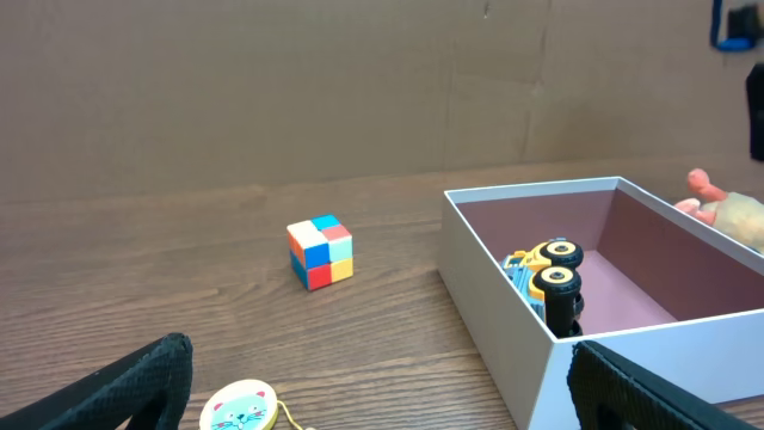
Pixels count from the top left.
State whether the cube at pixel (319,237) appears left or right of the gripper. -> Left.
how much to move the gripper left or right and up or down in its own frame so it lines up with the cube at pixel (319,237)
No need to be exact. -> Left: 6 cm, down: 11 cm.
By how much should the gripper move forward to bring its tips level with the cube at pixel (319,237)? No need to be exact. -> 25 cm.
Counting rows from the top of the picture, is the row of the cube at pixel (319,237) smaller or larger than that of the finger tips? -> Smaller.
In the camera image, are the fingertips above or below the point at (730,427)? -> Above.
